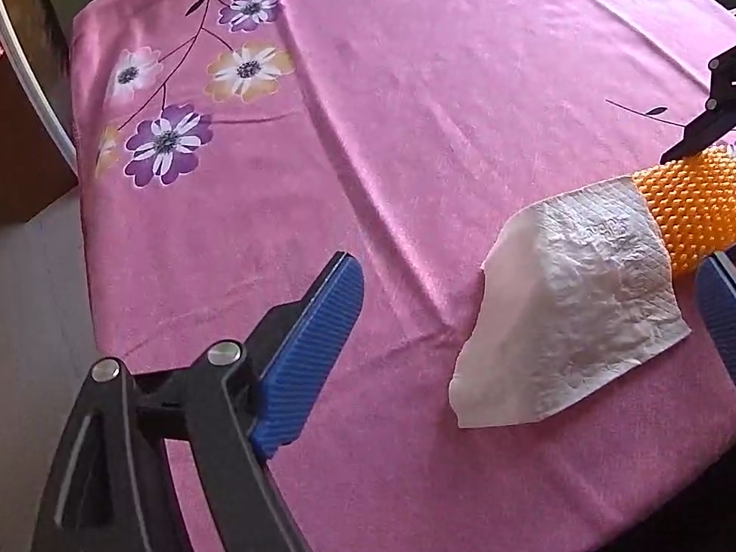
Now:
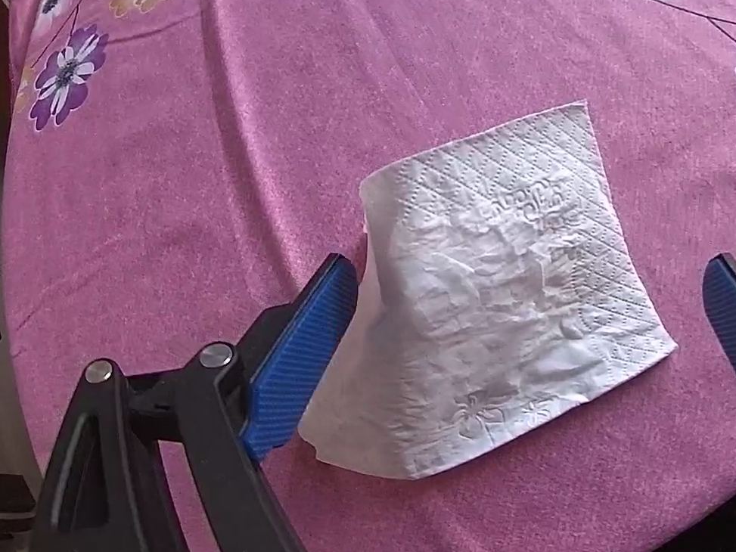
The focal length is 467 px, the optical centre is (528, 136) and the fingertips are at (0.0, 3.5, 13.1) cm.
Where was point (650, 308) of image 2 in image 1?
[676, 305]
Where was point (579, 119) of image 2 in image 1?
[629, 185]
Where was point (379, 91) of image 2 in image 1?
[474, 179]
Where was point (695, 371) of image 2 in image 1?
[704, 345]
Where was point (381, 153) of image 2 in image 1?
[484, 219]
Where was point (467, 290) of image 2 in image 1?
[576, 278]
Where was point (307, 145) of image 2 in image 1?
[427, 213]
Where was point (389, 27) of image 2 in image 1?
[473, 135]
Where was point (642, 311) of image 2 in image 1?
[672, 307]
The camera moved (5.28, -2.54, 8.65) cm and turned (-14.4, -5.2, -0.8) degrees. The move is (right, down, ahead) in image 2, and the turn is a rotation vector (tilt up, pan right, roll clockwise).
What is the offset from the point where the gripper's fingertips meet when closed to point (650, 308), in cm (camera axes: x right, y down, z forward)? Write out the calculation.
Match in image 1: (676, 305)
Lens distortion: large, but it mostly cancels out here
Without the rotation = (676, 305) rotated by (14.4, 5.2, 0.8) degrees = (713, 186)
Disparity in y = 186 - 308 = -122 px
Pixels from centre = 186 - 136 = 50 px
Depth = (focal length * move down - pixels from centre * move ahead) / disparity = (467 * (-2.54) - 50 * 8.65) / (-122) = (-1186.18 - 432.5) / (-122) = -1618.68 / (-122) = 13.3 cm
Right of the camera ≈ 3.8 cm
Down from the camera ≈ 5.3 cm
Offset = (right, down, depth) - fingertips = (3.8, 5.3, 13.3) - (0.0, 3.5, 13.1) = (3.8, 1.8, 0.2) cm
Between the fingers? maybe
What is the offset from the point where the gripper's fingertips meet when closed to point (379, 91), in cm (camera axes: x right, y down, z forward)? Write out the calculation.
Match in image 1: (474, 179)
Lens distortion: small
Without the rotation = (474, 179) rotated by (14.4, 5.2, 0.8) degrees = (517, 60)
Disparity in x = 517 - 379 = 138 px
Pixels from centre = 517 - 528 = -11 px
Depth = (focal length * move right - pixels from centre * move ahead) / disparity = (467 * 5.28 - (-11) * 8.65) / 138 = (2465.76 - (-95.15)) / 138 = 2560.91 / 138 = 18.6 cm
Right of the camera ≈ -6.2 cm
Down from the camera ≈ -1.9 cm
Offset = (right, down, depth) - fingertips = (-6.2, -1.9, 18.6) - (0.0, 3.5, 13.1) = (-6.2, -5.4, 5.5) cm
Between the fingers? no
